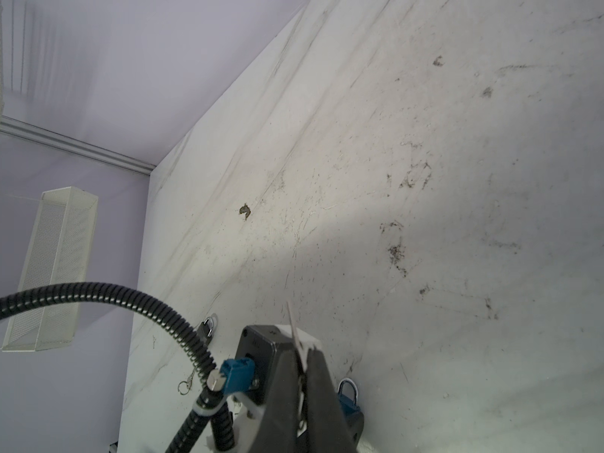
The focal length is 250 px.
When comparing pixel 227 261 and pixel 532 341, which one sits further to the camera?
pixel 227 261

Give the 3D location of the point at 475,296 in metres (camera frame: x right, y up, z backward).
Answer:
(0.125, -0.047, -0.186)

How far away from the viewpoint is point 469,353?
0.603ft

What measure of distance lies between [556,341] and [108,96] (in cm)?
80.4

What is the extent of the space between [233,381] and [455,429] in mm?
161

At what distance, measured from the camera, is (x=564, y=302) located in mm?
156

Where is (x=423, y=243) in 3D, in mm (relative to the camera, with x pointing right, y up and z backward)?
(102, -13, -216)

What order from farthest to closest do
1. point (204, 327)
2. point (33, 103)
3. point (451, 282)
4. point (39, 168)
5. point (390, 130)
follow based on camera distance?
1. point (39, 168)
2. point (33, 103)
3. point (204, 327)
4. point (390, 130)
5. point (451, 282)

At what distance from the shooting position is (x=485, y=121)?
19.8 cm

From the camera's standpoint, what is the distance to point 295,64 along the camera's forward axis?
1.234 feet

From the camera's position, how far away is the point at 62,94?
559 mm

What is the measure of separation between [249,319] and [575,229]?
0.33 meters

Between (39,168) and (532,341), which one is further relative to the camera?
(39,168)

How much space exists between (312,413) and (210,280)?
41.2 centimetres

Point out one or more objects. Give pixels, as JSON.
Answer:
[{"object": "black ribbed cable", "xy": [98, 290]}, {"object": "key", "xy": [294, 330]}]

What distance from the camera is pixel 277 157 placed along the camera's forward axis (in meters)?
0.37

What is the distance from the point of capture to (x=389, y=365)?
0.720 ft

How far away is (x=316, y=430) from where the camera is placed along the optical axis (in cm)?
6.3
